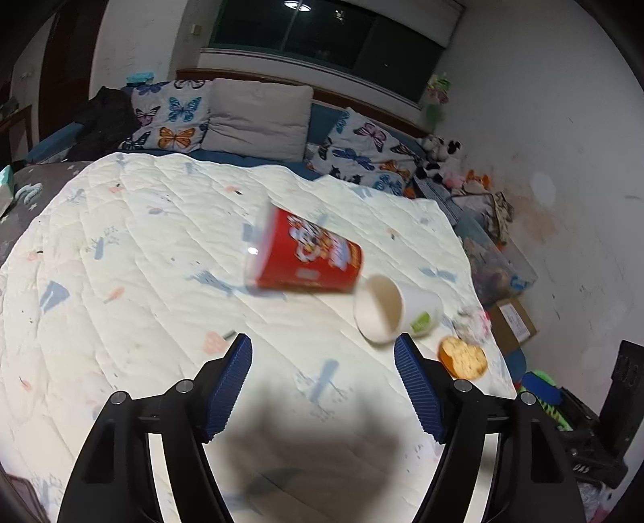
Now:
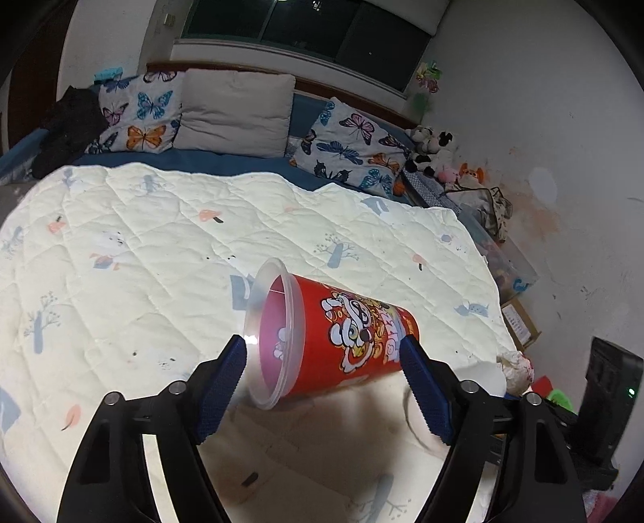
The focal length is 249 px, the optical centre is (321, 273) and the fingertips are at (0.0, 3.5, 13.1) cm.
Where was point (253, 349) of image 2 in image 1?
[249, 254]
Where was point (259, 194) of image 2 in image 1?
[269, 179]
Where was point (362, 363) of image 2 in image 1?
[312, 258]
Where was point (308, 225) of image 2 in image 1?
[303, 200]
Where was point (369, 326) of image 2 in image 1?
[319, 237]
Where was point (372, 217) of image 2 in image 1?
[356, 200]
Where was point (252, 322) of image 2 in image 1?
[253, 246]
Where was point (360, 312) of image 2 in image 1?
[314, 229]
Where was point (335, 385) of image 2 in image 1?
[293, 270]
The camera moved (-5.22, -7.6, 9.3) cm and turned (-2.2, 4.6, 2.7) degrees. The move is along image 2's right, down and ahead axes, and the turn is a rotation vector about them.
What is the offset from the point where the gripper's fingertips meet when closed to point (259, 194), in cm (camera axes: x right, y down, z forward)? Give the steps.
In image 1: (269, 179)
Lens distortion: too large to triangulate
Depth ≈ 31.0 cm
Right of the camera ≈ -8.3 cm
Down from the camera ≈ -10.5 cm
Offset = (right, down, depth) - fingertips = (-8.3, -10.5, 31.0) - (0.0, 3.5, 13.1) = (-8.3, -14.0, 17.9) cm
Would closing now pinch that exact spot? no
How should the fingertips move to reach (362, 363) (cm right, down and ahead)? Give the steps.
In image 1: (312, 258)
Lens distortion: small
Without the rotation = (312, 258) rotated by (2.2, -4.6, -2.7) degrees = (291, 249)
Shift in y = 249 - 363 = -114 px
Pixels from centre = 249 - 273 = -24 px
Depth = (focal length * move down - pixels from centre * move ahead) / shift = (249 * (-7.6) - (-24) * 9.3) / (-114) = (-1892.4 - (-223.2)) / (-114) = -1669.2 / (-114) = 14.6 cm
Right of the camera ≈ 2.5 cm
Down from the camera ≈ 5.6 cm
Offset = (right, down, depth) - fingertips = (2.5, 5.6, 14.6) - (0.0, 3.5, 13.1) = (2.5, 2.1, 1.5) cm
Would closing now pinch that exact spot? no
